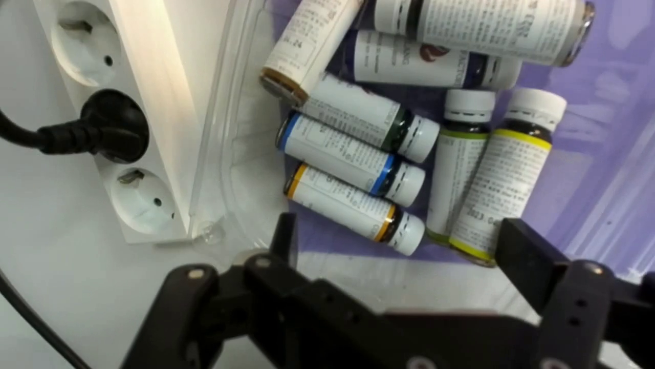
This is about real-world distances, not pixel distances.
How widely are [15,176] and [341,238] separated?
246mm

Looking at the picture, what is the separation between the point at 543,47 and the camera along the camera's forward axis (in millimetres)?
138

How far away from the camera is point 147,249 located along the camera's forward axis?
0.273 meters

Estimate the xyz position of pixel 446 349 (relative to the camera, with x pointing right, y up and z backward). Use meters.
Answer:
(0.026, -0.036, -0.084)

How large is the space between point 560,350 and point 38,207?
0.336m

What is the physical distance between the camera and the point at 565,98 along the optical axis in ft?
0.595

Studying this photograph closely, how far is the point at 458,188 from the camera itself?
176 mm

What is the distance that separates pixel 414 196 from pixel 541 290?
0.072 meters

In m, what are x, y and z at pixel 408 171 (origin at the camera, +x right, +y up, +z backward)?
(0.039, 0.008, -0.186)

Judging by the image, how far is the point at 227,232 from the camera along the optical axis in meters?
0.252

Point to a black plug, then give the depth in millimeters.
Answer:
[115,125], 187 millimeters

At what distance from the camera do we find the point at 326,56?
0.162 meters

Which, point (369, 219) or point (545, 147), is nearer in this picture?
point (545, 147)

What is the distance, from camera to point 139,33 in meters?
0.190

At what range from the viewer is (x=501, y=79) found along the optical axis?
16.3cm

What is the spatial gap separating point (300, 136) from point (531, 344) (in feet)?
0.447

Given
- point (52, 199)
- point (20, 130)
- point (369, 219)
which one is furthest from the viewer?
point (52, 199)

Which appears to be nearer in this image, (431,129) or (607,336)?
(607,336)
